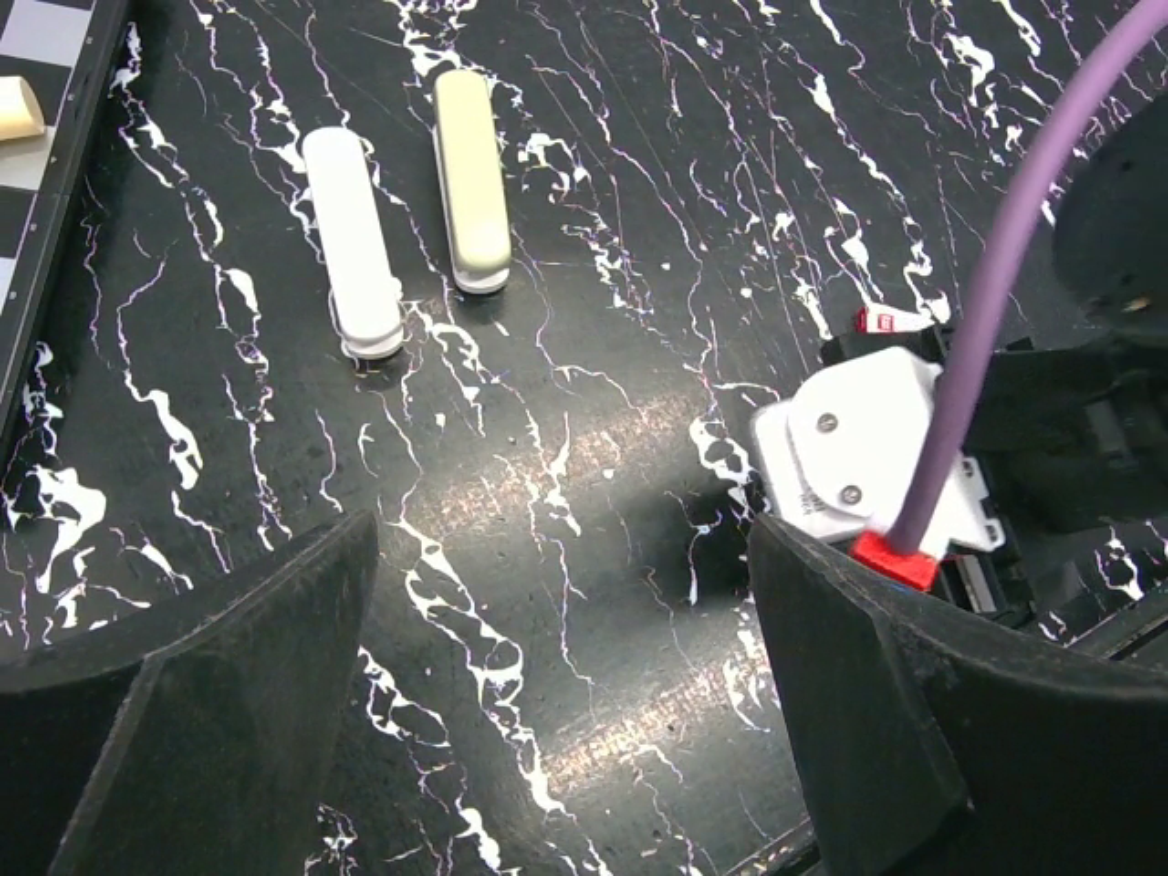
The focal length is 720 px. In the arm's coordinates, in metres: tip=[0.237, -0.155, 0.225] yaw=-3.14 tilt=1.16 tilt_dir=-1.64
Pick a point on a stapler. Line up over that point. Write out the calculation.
Stapler: pixel (351, 239)
Where the gripper would land: (488, 597)
Offset right in the picture ~ -0.074 m
Offset up in the picture ~ 0.159 m
Picture right, in the arm's axes = (cos(yaw), sin(yaw)) = (cos(-3.14), sin(-3.14)) = (-1.000, -0.002)
Picture up, in the arm's axes = (-sin(yaw), cos(yaw)) = (0.002, -1.000)
Move = offset right * picture right + offset up * picture up = -0.074 * (-1.000, -0.002) + 0.159 * (0.002, -1.000) = (0.074, -0.159) m
Goal = tip + move = (0.237, -0.155) + (0.074, -0.159) = (0.311, -0.314) m
Distance to move = sqrt(0.074**2 + (-0.159)**2) = 0.175 m
Lined up already (within 0.02 m)? 0.175 >= 0.02, so no
